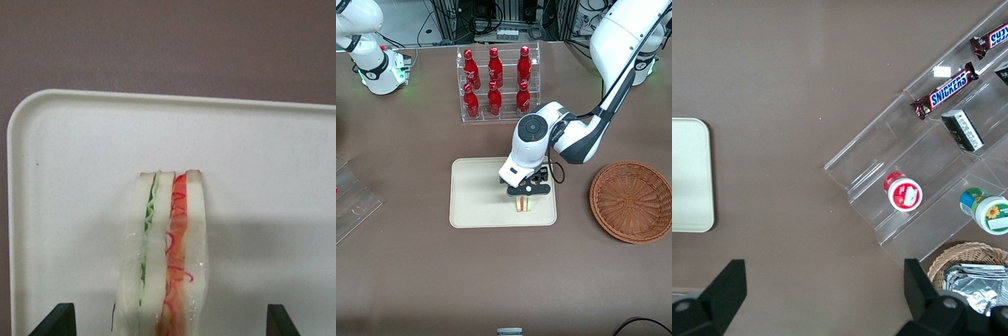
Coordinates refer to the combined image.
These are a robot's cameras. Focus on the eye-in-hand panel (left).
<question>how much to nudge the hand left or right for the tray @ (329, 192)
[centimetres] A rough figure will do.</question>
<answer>12 cm to the right</answer>
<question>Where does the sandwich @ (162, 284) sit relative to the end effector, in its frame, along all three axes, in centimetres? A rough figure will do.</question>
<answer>1 cm to the left; 1 cm up; 1 cm forward</answer>
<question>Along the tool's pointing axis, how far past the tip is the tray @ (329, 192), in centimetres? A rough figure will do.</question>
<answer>10 cm</answer>
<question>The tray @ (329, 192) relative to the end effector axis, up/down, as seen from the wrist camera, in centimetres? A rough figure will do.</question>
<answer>5 cm up</answer>
